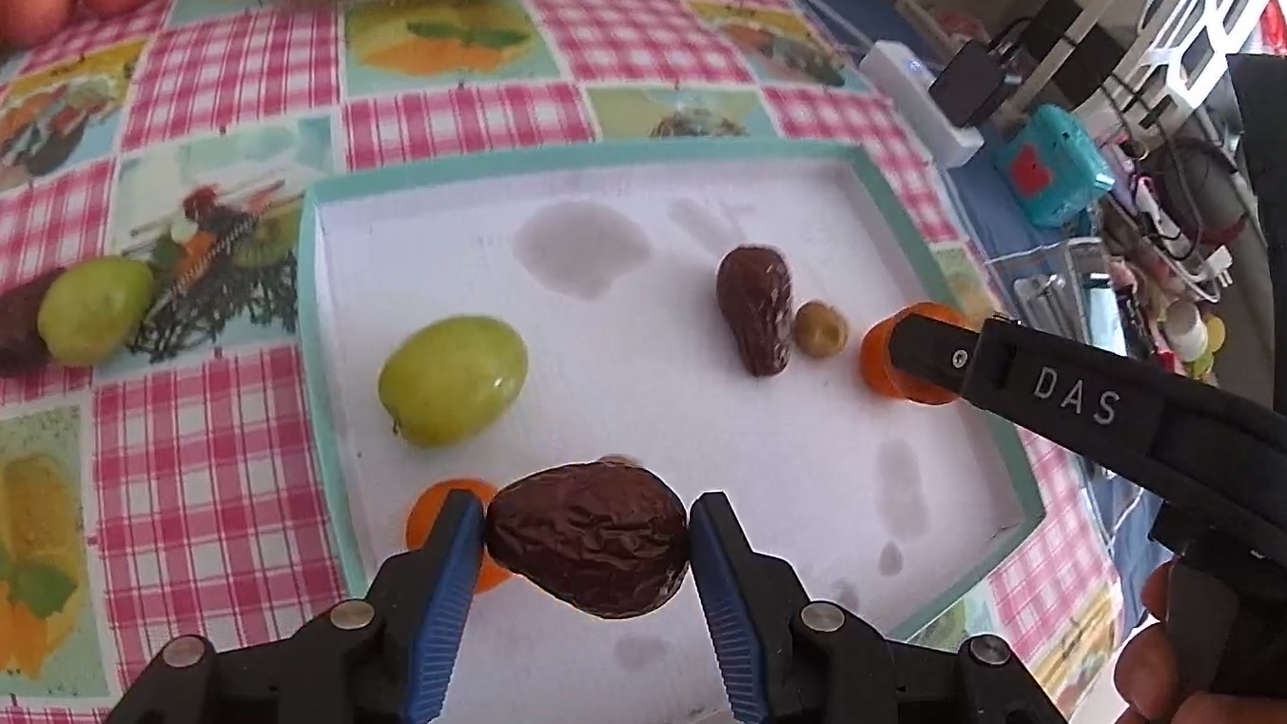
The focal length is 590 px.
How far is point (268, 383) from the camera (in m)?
0.19
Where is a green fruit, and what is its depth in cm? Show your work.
Position in the image: (461, 369)
Opposite edges: (388, 412), (523, 342)
Apparent size = √((523 − 388)² + (412 − 342)²) = 152 px
Actual size ≈ 4.7 cm
Depth = focal length × actual size / apparent size = 590 × 4.7 / 152 = 18.2 cm
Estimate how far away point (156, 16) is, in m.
0.26
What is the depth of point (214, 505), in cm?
16.4
